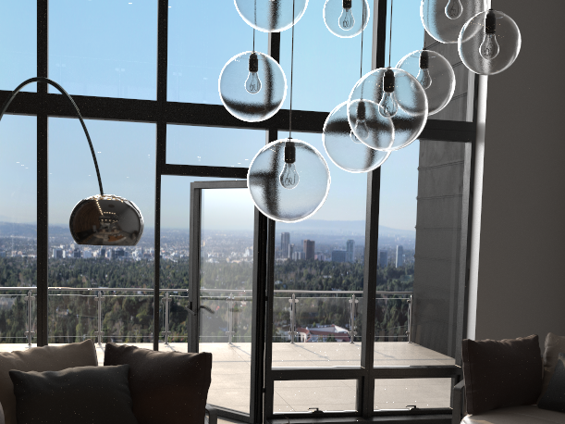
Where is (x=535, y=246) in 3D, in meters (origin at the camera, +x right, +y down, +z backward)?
(2.12, 0.29, -6.70)

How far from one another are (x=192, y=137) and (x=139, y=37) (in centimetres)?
83

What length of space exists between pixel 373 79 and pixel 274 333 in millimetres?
4386

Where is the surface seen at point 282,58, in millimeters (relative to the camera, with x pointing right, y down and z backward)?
(4, -1193, -6552)

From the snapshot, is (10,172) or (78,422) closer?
(78,422)

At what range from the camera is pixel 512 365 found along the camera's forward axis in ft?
17.7

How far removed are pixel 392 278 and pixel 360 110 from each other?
4.51m

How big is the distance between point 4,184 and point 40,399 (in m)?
2.33

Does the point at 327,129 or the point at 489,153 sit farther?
the point at 489,153

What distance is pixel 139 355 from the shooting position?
467cm

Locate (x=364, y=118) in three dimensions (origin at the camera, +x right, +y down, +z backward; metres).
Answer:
(0.23, -0.26, -2.34)

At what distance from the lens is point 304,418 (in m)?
6.42

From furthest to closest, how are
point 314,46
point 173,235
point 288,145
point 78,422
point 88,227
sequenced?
point 173,235 > point 314,46 > point 78,422 > point 88,227 > point 288,145

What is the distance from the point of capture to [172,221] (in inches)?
922

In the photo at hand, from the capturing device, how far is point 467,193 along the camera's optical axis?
22.3 feet

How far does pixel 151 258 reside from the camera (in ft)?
20.7

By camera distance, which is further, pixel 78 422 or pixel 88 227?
pixel 78 422

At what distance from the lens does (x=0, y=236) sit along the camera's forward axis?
609 centimetres

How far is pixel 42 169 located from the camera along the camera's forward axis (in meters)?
6.06

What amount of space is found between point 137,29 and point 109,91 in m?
0.51

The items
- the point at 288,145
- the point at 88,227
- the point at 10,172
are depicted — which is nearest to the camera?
the point at 288,145

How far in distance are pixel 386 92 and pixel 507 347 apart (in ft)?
11.9

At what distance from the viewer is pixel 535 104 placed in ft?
22.0
